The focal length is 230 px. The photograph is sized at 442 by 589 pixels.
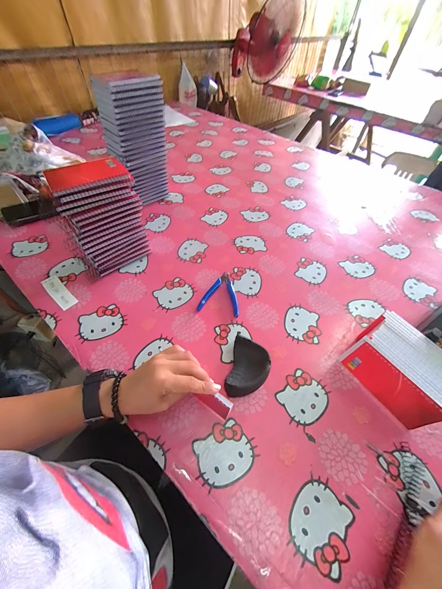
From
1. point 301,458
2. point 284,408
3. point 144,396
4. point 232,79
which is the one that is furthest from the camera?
point 232,79

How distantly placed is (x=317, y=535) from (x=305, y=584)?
4.6 cm

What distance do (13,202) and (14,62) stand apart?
2.345 feet

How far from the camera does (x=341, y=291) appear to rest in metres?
0.526

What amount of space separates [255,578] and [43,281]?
1.993 feet

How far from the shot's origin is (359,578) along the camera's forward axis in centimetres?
26.6

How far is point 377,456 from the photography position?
337mm

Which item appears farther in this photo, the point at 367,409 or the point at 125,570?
the point at 367,409

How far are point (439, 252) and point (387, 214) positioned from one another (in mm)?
192

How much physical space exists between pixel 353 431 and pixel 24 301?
3.507ft

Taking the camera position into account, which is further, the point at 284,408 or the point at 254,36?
the point at 254,36

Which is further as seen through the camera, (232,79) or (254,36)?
(232,79)

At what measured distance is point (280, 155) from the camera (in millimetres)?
985

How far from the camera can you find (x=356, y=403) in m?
0.380

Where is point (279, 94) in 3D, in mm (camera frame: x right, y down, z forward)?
(511, -1759, 2012)

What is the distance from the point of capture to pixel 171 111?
1186 millimetres

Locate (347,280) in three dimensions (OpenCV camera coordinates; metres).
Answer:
(0.303, -0.033, 0.547)

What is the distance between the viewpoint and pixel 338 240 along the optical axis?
2.099 ft

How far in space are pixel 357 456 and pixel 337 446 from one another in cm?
2.9

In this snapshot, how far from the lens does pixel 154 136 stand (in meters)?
0.597

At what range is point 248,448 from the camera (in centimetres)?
33.8

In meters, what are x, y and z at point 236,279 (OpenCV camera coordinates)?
(0.036, -0.035, 0.537)

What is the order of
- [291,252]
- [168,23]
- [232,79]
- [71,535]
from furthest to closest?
[232,79] > [168,23] > [291,252] > [71,535]
